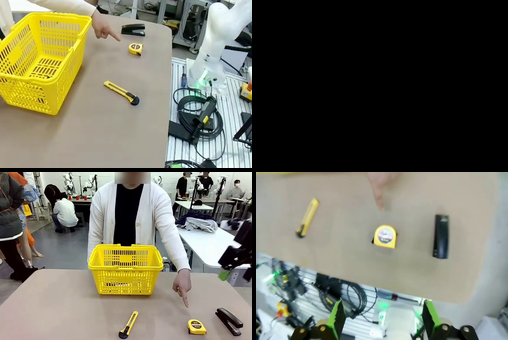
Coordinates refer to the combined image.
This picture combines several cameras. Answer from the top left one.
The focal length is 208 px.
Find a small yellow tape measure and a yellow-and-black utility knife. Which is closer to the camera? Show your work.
Small yellow tape measure: pixel (135, 49), depth ≈ 85.7 cm
Yellow-and-black utility knife: pixel (121, 91), depth ≈ 71.1 cm
Comparison: 71.1 < 85.7
Closer: yellow-and-black utility knife
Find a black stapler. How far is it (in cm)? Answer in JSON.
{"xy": [132, 29], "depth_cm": 95.7}
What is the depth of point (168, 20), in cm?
254.7
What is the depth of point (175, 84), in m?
0.972
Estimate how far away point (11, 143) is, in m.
0.578
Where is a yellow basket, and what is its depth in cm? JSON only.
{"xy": [35, 61], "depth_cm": 79.4}
